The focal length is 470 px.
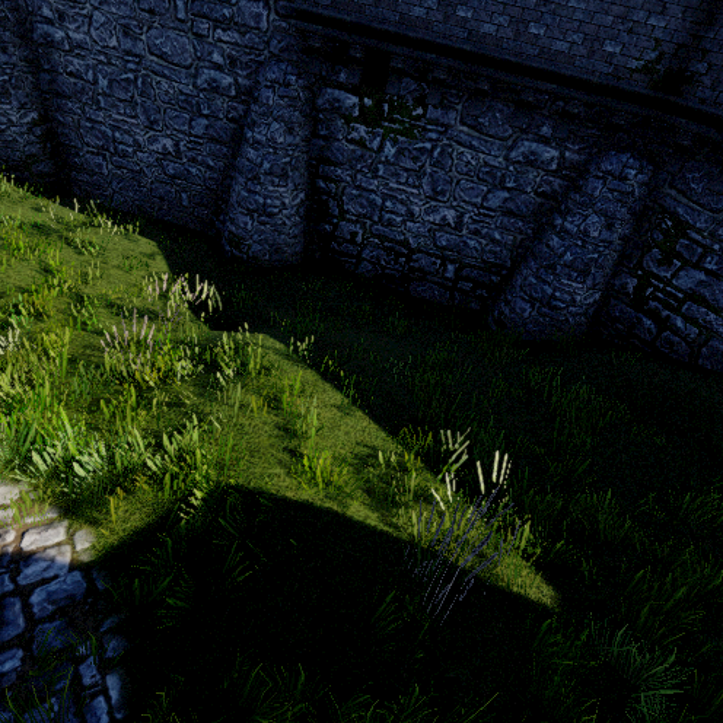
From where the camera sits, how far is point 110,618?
417 centimetres

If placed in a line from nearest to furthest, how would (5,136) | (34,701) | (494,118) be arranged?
1. (34,701)
2. (494,118)
3. (5,136)

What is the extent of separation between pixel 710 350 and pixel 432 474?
754 centimetres

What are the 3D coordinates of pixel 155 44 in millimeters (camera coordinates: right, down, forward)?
(-5413, -8308, 11437)

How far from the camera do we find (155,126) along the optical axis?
12796 mm

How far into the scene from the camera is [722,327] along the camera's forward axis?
9.76 meters

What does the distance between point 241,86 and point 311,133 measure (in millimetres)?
2170

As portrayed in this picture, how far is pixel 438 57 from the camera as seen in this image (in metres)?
9.76

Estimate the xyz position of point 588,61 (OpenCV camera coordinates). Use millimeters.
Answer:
(4621, -6122, 9087)

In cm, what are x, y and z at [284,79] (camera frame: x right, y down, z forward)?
(-187, -687, 1075)

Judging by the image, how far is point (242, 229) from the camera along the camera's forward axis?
40.2 ft

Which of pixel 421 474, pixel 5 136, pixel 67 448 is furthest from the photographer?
pixel 5 136

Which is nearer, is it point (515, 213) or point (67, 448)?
point (67, 448)

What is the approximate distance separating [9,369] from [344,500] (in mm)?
4880

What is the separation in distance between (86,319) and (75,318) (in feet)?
1.65

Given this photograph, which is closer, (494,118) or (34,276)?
(34,276)

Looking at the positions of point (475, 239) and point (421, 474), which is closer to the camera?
point (421, 474)

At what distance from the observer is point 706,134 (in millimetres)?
8790

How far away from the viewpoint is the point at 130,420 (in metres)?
5.79

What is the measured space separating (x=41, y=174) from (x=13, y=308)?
8.15m

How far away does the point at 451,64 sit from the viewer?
384 inches

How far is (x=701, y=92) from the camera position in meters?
8.61

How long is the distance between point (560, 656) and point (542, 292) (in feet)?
27.3
